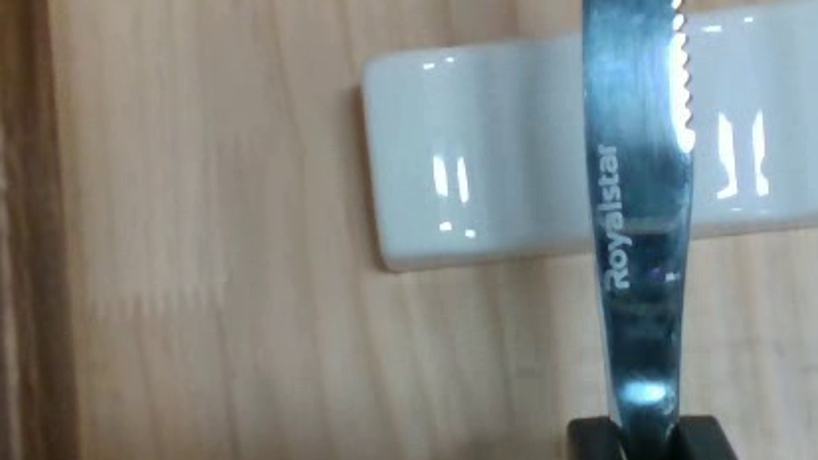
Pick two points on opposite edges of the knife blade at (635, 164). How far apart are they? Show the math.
Actual size ~ 1.6 cm
Edge pixels: (587, 166), (692, 162)
Size in pixels = sqrt((692 - 587)**2 + (166 - 162)**2) = 105 px
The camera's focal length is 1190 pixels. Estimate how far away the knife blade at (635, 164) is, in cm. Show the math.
Distance from the camera = focal length * actual size / size in pixels = 1190 * 1.6 / 105 = 18.1 cm
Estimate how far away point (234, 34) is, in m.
0.273
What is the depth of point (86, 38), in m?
0.279
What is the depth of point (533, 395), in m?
0.255
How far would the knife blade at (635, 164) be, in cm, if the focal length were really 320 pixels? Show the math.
Distance from the camera = focal length * actual size / size in pixels = 320 * 1.6 / 105 = 4.9 cm
